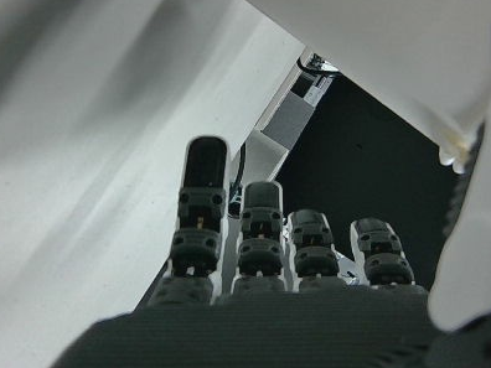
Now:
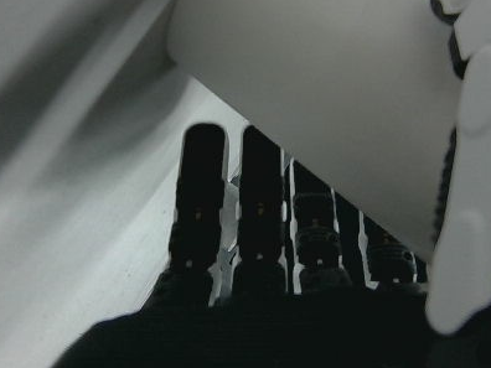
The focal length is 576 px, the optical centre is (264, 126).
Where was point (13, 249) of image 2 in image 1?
[120, 99]
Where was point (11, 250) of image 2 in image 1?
[119, 99]
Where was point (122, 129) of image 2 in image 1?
[199, 9]
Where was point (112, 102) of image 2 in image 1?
out of view
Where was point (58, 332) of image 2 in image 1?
[134, 213]
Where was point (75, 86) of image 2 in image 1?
out of view
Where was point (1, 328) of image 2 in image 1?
[102, 181]
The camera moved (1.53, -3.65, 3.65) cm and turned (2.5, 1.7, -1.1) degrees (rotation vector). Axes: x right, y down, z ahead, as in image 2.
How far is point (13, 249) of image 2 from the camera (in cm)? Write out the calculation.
In image 1: (120, 99)
Lens distortion: small
Corrected for the turn = (120, 99) rotated by (-2.5, -1.7, 1.1) degrees = (102, 121)
Disparity in y = 121 − 249 = -128 px
Pixels from centre = 121 − 126 = -5 px
Depth = (focal length × move down − pixels from centre × move ahead) / disparity = (576 × (-3.65) − (-5) × 3.65) / (-128) = (-2102.4 − (-18.25)) / (-128) = -2084.15 / (-128) = 16.3 cm
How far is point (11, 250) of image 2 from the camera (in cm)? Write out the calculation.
In image 1: (119, 99)
Lens distortion: small
Corrected for the turn = (119, 99) rotated by (-2.5, -1.7, 1.1) degrees = (101, 121)
Disparity in y = 121 − 250 = -129 px
Pixels from centre = 121 − 126 = -5 px
Depth = (focal length × move down − pixels from centre × move ahead) / disparity = (576 × (-3.65) − (-5) × 3.65) / (-129) = (-2102.4 − (-18.25)) / (-129) = -2084.15 / (-129) = 16.2 cm
